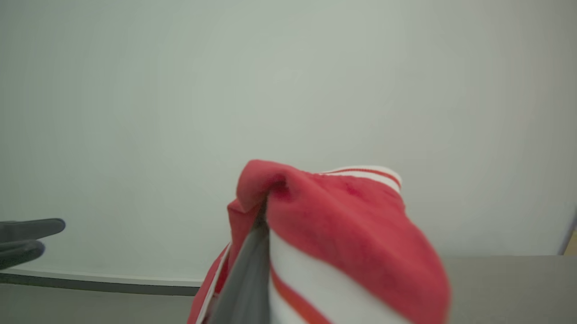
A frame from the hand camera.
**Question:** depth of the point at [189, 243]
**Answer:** About 731 mm.

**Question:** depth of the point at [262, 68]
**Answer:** About 628 mm.

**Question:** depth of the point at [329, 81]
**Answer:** About 655 mm.

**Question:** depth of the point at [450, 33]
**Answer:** About 653 mm.

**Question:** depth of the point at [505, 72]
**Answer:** About 692 mm.

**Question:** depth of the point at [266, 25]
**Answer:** About 602 mm.

